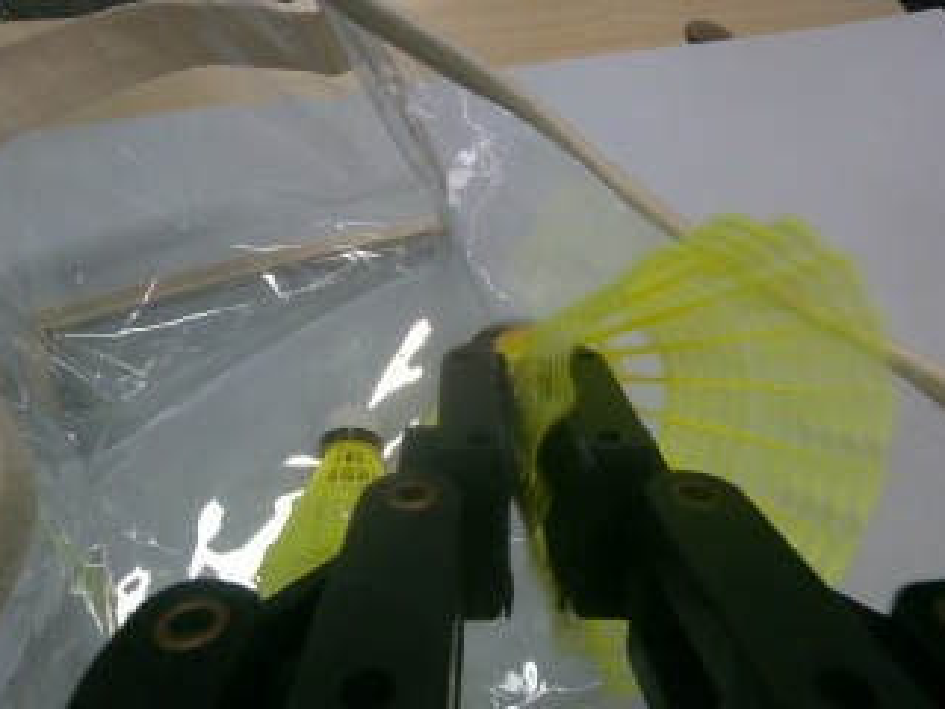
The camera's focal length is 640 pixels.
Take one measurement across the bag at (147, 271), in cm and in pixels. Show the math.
Physical size ≈ 18.6 cm
Endpoints: (2, 48), (291, 492)
Size in pixels = √((291 - 2)² + (492 - 48)²) = 530 px
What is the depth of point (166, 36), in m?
0.213
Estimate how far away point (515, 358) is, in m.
0.117
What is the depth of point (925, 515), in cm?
34.7
